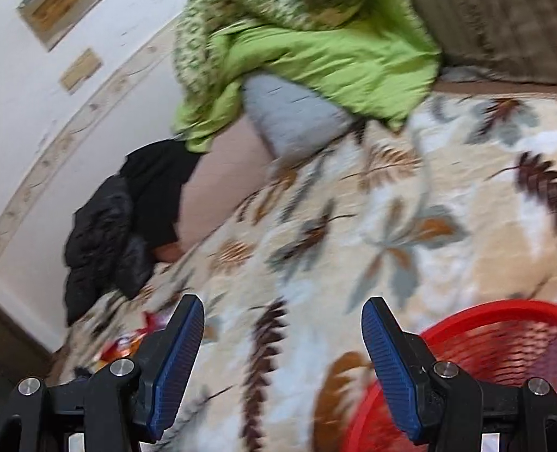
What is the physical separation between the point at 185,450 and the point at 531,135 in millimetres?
563

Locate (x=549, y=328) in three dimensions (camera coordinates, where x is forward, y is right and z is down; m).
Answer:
(0.180, 0.202, 0.079)

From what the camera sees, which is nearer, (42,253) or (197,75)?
(197,75)

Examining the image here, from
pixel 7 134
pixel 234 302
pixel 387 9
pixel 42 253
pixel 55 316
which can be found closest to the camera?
pixel 234 302

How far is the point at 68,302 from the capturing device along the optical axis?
1010 mm

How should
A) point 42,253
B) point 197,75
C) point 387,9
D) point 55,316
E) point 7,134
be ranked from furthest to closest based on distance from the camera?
point 55,316
point 42,253
point 7,134
point 197,75
point 387,9

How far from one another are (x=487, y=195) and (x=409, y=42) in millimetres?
490

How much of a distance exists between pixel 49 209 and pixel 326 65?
1160 mm

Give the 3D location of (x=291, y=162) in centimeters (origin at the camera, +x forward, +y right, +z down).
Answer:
(78.0, 3.1, -14.9)

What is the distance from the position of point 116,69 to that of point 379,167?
101.7cm

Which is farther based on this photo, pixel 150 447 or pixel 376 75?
pixel 376 75

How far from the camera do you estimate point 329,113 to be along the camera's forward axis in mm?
718

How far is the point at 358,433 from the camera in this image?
0.717 feet

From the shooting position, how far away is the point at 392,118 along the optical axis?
596 mm

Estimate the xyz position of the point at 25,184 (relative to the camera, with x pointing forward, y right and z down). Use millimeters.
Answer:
(1062, -1025, -160)

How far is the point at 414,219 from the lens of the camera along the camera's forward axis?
37.1cm

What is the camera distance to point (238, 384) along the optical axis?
36.1 cm

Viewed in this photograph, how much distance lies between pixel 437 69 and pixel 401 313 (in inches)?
22.10

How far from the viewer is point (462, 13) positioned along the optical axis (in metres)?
0.44

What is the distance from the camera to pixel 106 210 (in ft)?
3.00

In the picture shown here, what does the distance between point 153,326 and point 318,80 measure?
64.1cm

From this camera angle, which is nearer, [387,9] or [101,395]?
[101,395]

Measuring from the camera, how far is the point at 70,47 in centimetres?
93.7
